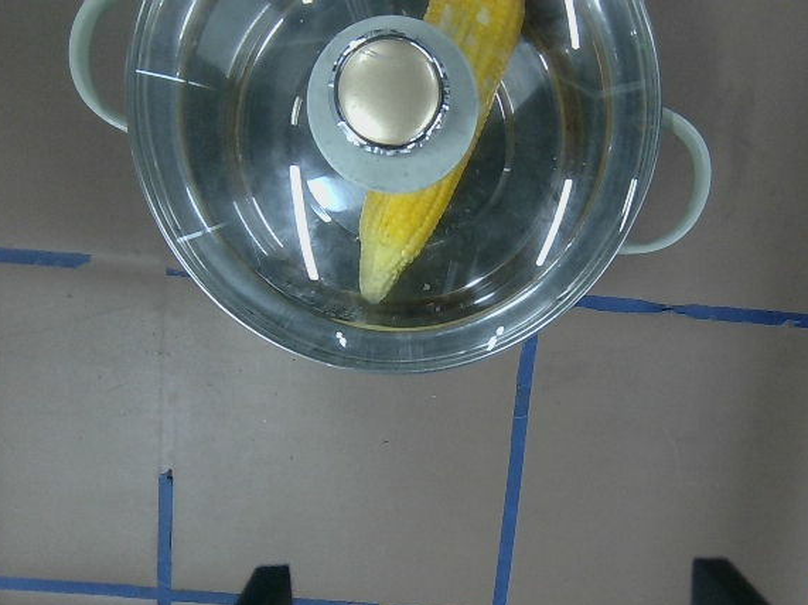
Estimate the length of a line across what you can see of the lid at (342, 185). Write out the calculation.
True size: about 23.1 cm
Edges: (143, 185), (647, 185)
Size in the image = 647 - 143 = 504 px
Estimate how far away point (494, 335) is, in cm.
32.0
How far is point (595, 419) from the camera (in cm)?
46.2
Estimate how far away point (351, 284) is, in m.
0.396
